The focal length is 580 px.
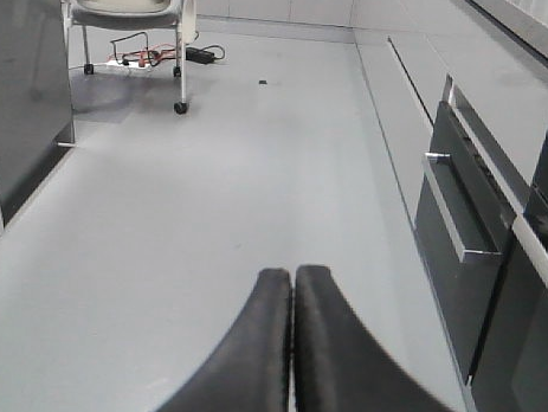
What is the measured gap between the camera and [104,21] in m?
2.364

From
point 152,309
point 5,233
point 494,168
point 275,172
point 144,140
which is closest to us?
point 494,168

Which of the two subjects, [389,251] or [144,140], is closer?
[389,251]

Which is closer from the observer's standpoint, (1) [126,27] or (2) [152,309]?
(2) [152,309]

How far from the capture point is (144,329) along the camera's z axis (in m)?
1.431

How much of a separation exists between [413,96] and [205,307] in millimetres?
932

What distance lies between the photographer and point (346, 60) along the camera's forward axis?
11.308ft

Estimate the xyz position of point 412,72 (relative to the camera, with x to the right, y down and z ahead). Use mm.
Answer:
(443, -426, 1841)

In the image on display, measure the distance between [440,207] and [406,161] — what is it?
2.204 feet

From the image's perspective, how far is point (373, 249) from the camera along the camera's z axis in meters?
1.771

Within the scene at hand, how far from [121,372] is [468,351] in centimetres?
73.5

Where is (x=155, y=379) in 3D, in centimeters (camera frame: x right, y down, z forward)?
(-25.4, 37.3, 130.4)

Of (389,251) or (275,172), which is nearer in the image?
(389,251)

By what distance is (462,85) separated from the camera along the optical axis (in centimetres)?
128.0

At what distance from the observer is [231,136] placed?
241.4 cm

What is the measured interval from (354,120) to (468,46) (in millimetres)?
1412

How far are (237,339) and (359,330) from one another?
1.9cm

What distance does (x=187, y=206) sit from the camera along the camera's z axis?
75.60 inches

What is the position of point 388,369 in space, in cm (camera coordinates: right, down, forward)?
(1.6, 2.3, 8.3)

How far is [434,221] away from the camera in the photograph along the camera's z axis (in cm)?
147.6

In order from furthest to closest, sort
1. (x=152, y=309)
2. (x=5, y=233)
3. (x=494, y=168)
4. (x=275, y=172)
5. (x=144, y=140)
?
1. (x=144, y=140)
2. (x=275, y=172)
3. (x=5, y=233)
4. (x=152, y=309)
5. (x=494, y=168)

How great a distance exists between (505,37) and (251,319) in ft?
3.526

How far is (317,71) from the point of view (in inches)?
128.08
